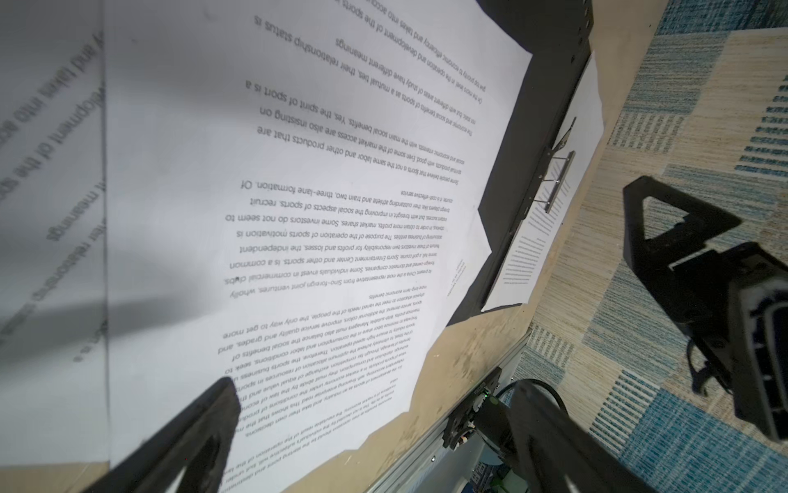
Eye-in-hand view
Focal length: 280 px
With depth held fixed, what translation aligns the gripper with the sheet seen at (308, 125)? [cm] Leave out the unit. Count right and down as positive.
=> [-2.8, -7.5]
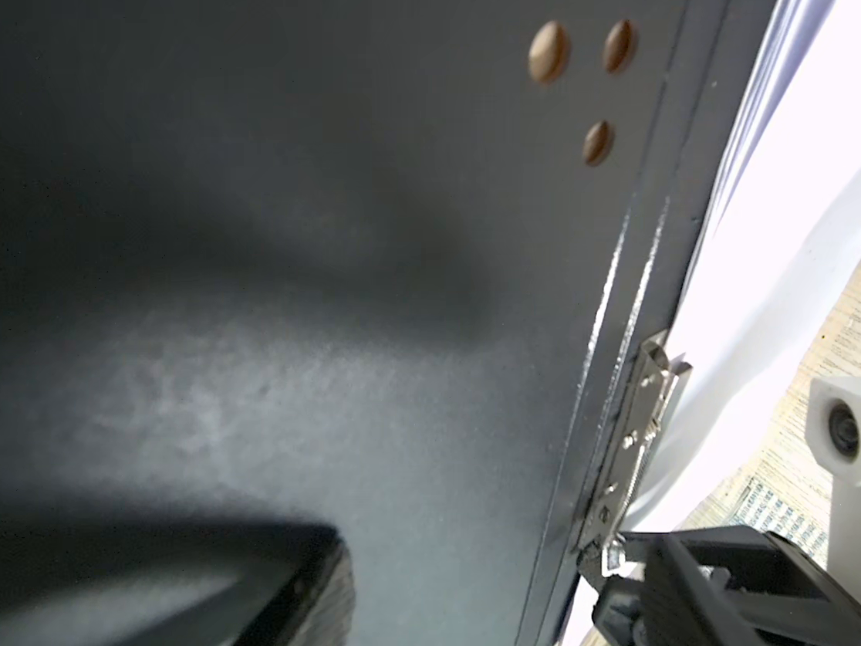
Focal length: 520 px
With depth held fixed, what translation aligns the gripper with the paper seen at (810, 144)? [cm] Leave out the unit. Count right and down as positive.
=> [10.1, -4.7]
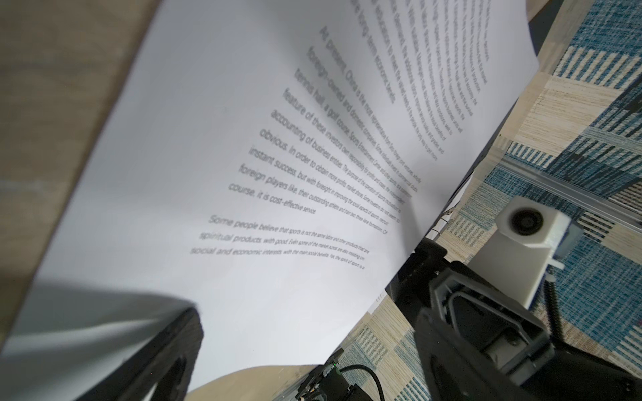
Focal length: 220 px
With depth held fixed, what translation aligns the gripper with the paper seen at (302, 123)? [cm] Leave out the unit. Positive means right and down.
=> [-0.2, -7.5]
